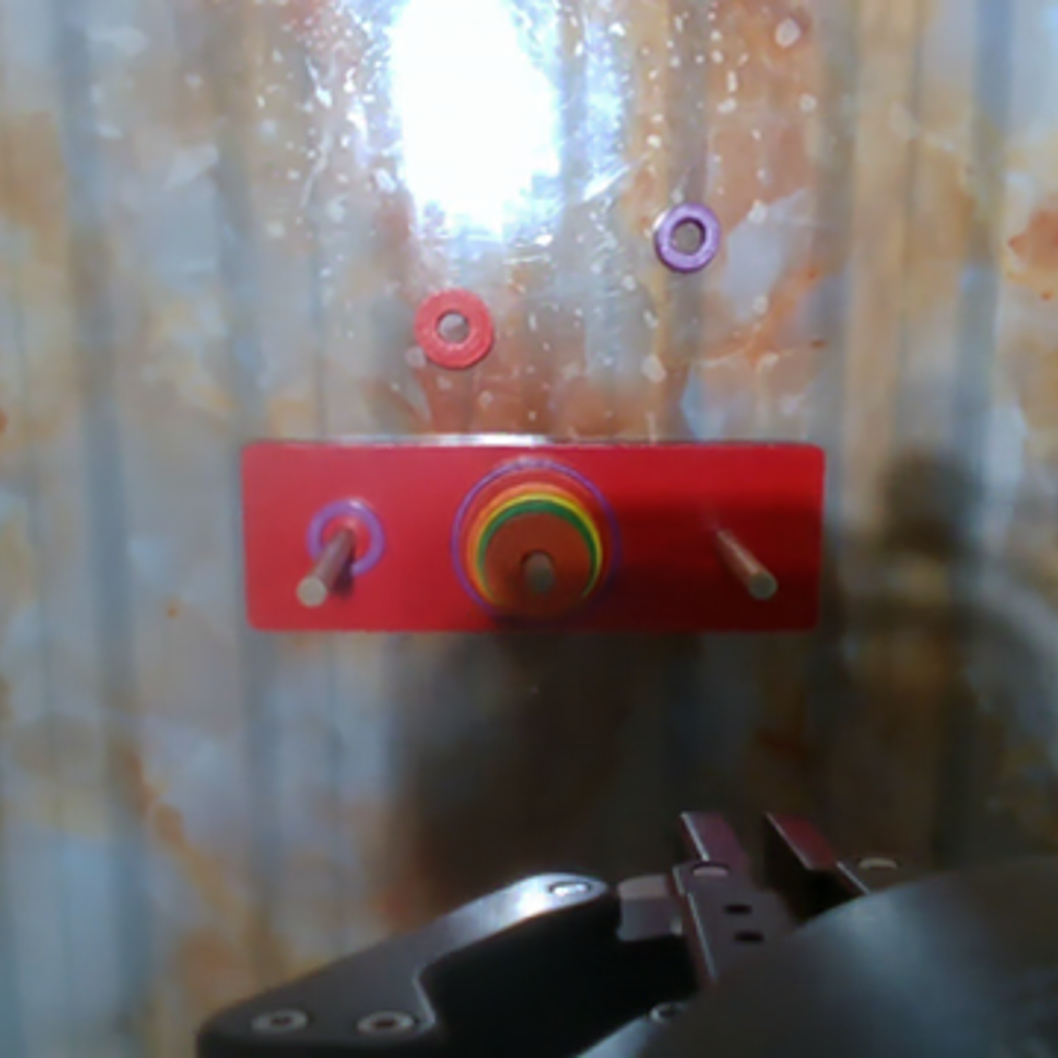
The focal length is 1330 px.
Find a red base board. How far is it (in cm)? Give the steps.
Position in the image: (686, 489)
Edges: (245, 536), (821, 536)
Size in the image = 821 - 245 = 576 px
Physical size ~ 17.9 cm
Distance from the camera = focal length * physical size / size in the image = 1330 * 17.9 / 576 = 41.3 cm
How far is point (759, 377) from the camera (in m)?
0.412
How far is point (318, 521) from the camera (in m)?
0.408
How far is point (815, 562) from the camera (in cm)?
41.5
